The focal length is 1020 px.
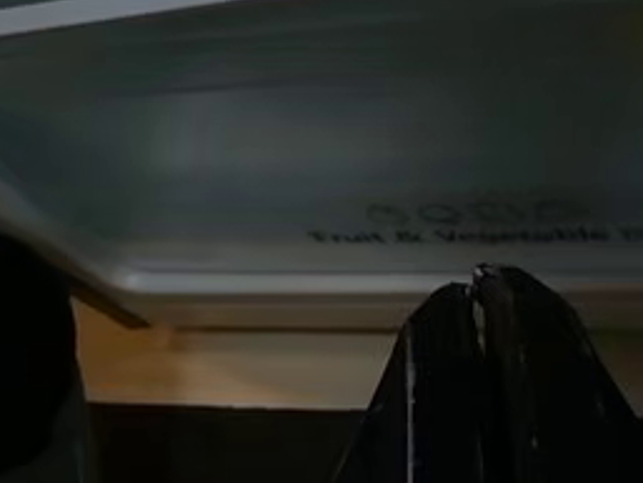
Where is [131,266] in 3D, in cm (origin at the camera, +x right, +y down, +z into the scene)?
(-12.3, 1.5, 67.4)

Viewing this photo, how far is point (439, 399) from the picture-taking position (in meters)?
0.083

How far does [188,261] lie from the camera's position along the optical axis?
64.9 centimetres

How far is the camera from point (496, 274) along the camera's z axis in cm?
10.0

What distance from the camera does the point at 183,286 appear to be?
2.192 feet

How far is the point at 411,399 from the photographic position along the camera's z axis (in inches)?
3.30

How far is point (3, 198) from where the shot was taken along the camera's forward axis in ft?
1.906

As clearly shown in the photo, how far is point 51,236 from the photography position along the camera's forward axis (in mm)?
630

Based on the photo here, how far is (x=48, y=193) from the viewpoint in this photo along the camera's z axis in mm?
568

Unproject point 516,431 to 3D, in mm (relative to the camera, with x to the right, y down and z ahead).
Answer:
(15, 14, 78)

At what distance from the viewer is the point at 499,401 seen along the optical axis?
0.083 metres
